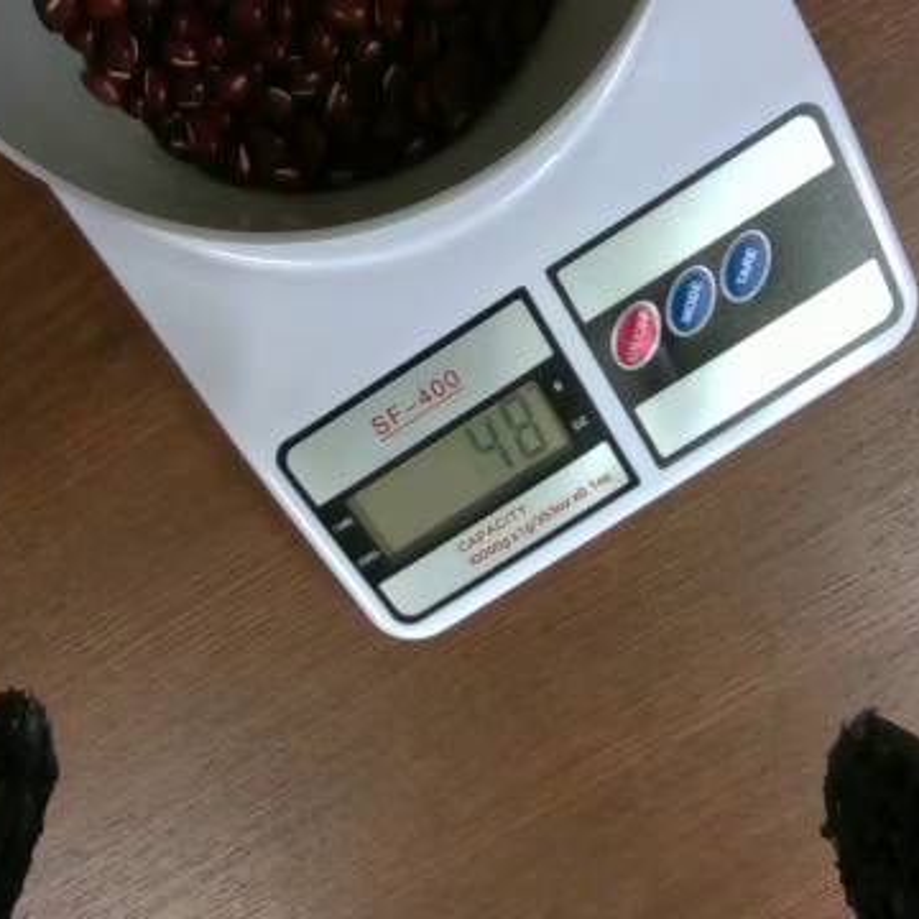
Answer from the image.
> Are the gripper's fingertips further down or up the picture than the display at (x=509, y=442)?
Down.
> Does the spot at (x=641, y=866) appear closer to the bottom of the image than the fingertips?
Yes.
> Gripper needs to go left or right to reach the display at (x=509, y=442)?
Right.
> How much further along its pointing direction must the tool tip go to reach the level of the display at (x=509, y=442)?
0.106 m.
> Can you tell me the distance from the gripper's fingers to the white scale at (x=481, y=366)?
0.109 m.
